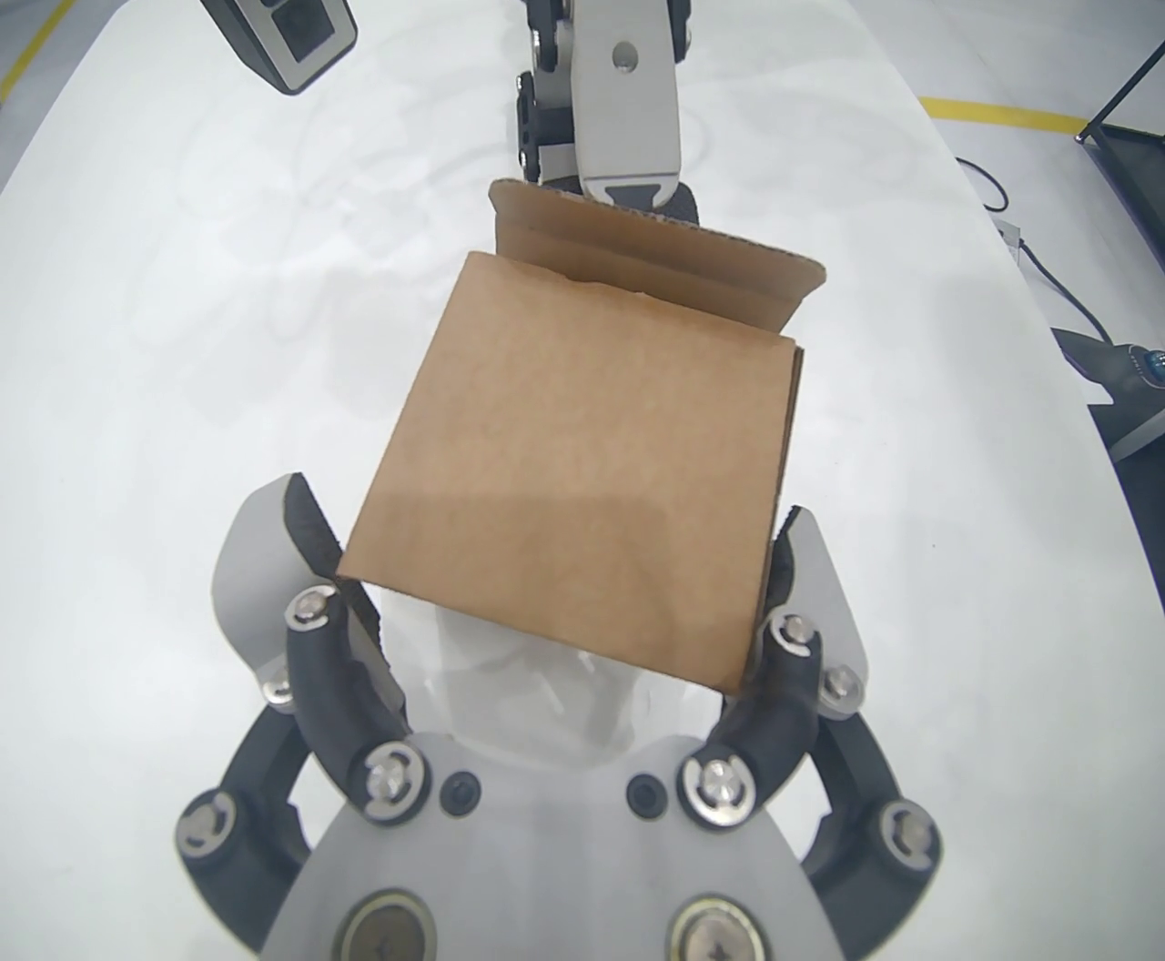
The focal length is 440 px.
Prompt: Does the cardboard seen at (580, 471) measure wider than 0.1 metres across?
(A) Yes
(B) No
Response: B

